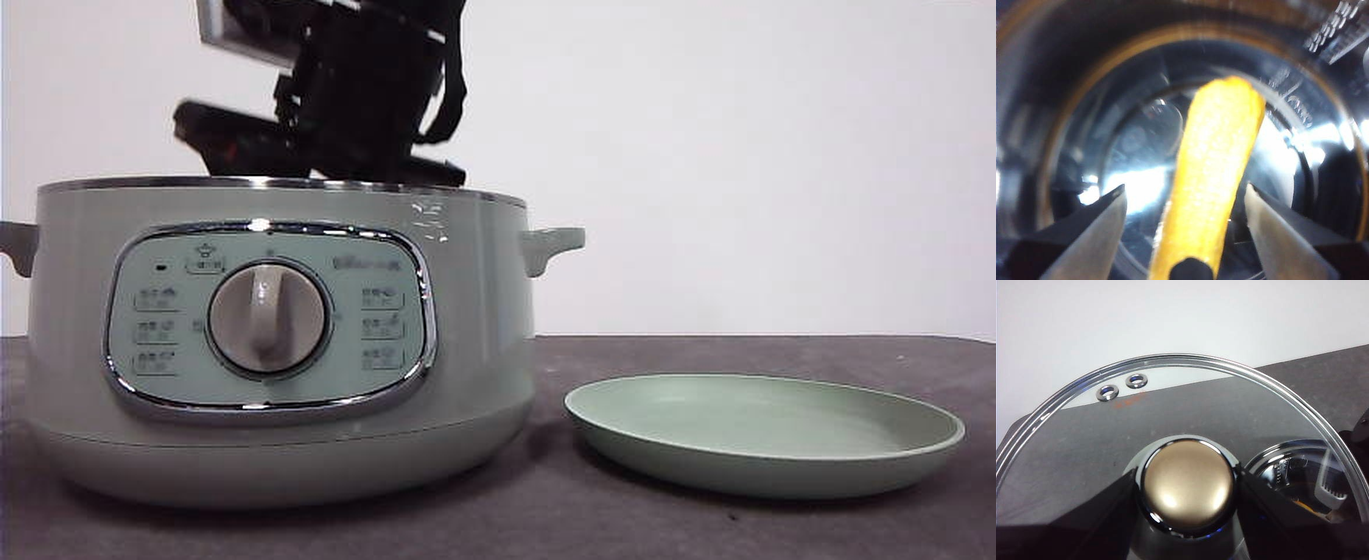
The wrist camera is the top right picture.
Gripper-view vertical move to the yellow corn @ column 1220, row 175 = Up
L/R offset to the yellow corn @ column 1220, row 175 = Right 1.6 cm
